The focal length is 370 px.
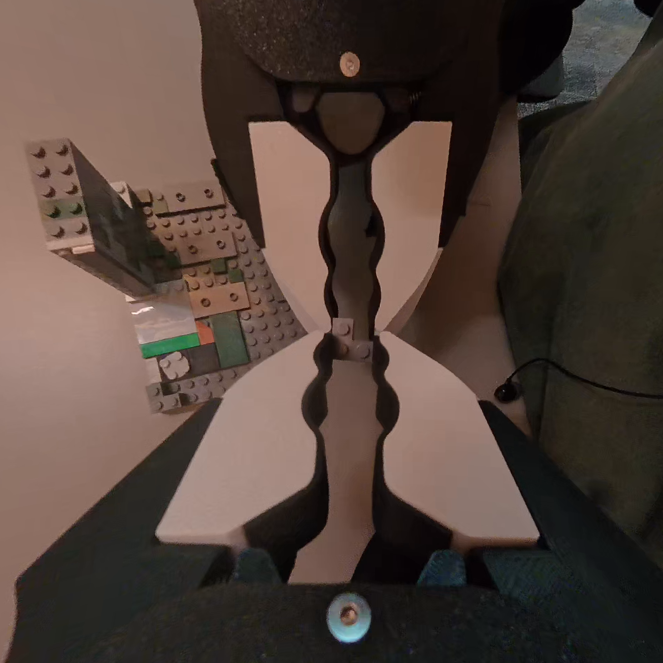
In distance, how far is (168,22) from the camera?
255mm

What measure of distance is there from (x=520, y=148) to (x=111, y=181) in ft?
0.957

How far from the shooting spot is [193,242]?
0.752ft

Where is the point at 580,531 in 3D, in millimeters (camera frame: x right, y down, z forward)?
(44, 36, 58)

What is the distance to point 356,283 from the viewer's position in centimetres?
24.2

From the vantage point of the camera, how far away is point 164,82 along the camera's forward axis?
0.249m

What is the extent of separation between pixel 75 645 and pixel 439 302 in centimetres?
23.4

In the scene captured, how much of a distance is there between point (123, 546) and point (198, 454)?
0.021m

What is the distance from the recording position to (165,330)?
0.717ft

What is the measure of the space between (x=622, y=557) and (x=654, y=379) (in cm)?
14.7

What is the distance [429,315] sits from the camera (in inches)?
9.61

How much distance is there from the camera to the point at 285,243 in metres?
0.143

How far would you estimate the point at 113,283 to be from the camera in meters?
0.194

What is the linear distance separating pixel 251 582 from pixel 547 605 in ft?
0.145

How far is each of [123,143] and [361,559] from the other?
0.946 ft

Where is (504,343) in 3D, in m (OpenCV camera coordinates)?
(0.121, 0.010, 0.247)

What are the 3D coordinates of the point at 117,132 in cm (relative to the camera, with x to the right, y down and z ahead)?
(-12.6, -11.6, 24.0)

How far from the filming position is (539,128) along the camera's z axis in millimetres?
295
